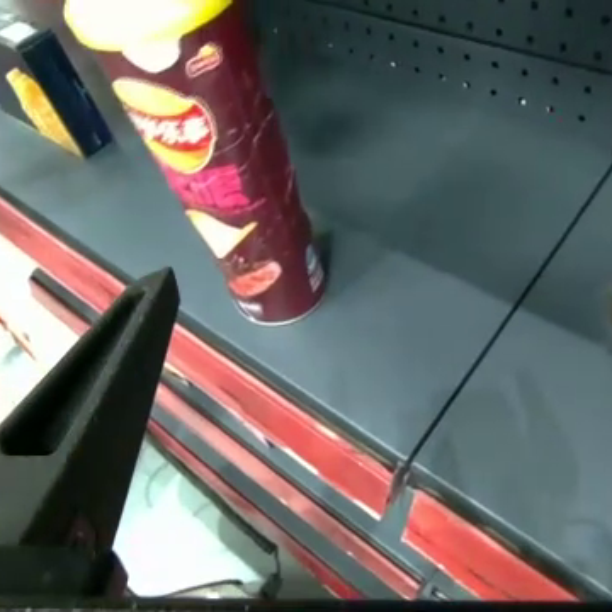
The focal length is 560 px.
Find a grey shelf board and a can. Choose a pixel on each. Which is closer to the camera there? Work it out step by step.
Grey shelf board: pixel (538, 459), depth ≈ 30.2 cm
Can: pixel (172, 45), depth ≈ 21.3 cm
Depths: 21.3 < 30.2
Closer: can
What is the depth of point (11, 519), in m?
0.066
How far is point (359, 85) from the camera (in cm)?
51.2
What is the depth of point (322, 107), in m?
0.502
